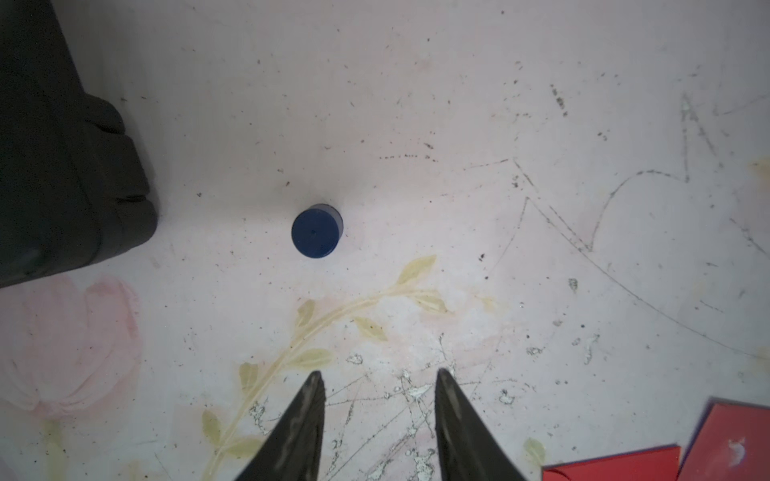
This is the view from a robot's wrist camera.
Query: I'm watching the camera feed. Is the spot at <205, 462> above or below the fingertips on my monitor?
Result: Below.
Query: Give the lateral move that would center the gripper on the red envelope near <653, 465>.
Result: Right by 8.4 inches.
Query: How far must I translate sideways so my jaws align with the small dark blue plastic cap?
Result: Left by 1.3 inches.
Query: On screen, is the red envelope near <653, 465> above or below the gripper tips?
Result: Below.
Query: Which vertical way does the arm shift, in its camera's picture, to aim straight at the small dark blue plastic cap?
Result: Up.
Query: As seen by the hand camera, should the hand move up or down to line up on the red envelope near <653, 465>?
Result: Down.
